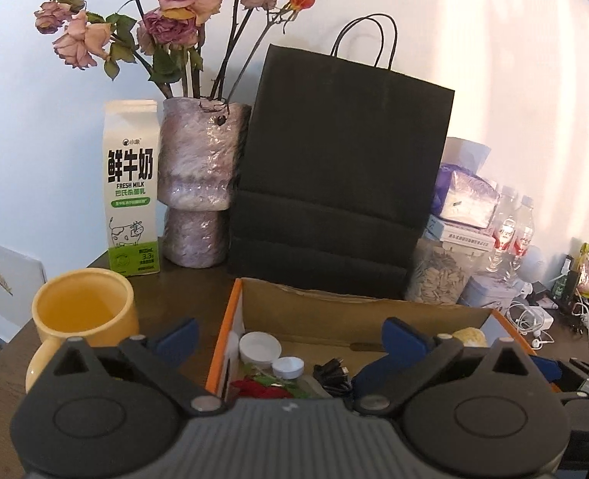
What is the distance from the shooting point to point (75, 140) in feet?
1.43

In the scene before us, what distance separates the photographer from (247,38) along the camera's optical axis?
1.247 feet

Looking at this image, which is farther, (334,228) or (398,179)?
(334,228)

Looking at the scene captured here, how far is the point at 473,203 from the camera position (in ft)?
1.12

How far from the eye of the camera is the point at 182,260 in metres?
0.40

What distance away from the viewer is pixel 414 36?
1.224ft

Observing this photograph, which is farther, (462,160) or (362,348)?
(462,160)

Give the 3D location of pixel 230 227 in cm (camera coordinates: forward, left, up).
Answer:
(39.1, 8.9, 1.7)

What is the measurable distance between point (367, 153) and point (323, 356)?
25.0 centimetres

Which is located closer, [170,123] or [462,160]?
[170,123]

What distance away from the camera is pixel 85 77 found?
1.281 feet

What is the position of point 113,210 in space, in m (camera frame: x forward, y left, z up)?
(0.306, 0.225, 0.038)

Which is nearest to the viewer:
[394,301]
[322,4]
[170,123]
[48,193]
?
[394,301]

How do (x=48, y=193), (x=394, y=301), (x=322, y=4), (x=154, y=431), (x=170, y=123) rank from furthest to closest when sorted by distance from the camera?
(x=48, y=193), (x=322, y=4), (x=170, y=123), (x=394, y=301), (x=154, y=431)

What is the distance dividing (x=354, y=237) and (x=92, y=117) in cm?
53.6

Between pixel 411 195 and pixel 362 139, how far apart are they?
0.10 metres

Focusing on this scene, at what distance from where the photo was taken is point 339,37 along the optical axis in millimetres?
360

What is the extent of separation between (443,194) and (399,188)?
6.1 centimetres

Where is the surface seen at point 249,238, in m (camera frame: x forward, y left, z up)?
(0.392, 0.062, 0.001)

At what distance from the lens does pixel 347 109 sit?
33.0 centimetres

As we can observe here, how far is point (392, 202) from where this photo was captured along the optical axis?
0.36 m

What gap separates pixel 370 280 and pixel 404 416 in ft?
1.20

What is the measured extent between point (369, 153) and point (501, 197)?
12.95 inches
